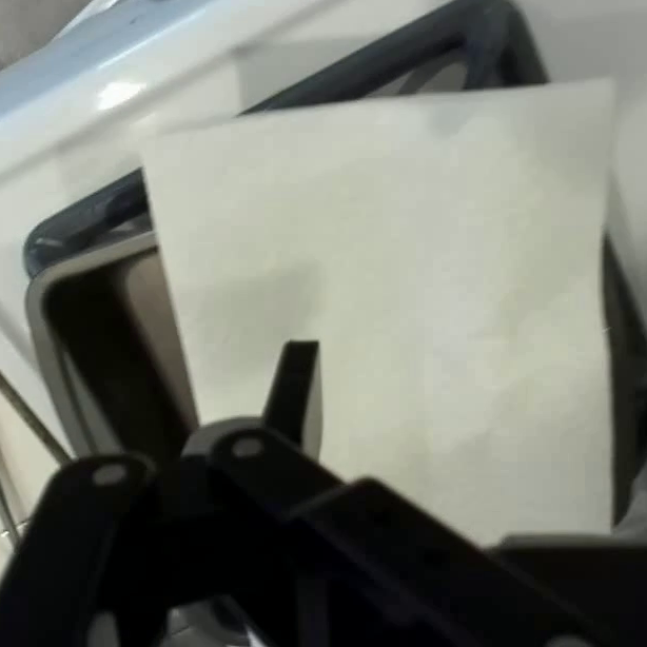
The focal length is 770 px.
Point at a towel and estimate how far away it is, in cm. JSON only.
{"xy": [403, 277], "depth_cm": 31.8}
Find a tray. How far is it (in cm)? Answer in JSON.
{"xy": [129, 353], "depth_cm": 34.9}
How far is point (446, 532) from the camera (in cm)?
9.0
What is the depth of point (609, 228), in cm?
40.5
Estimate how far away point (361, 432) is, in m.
0.346
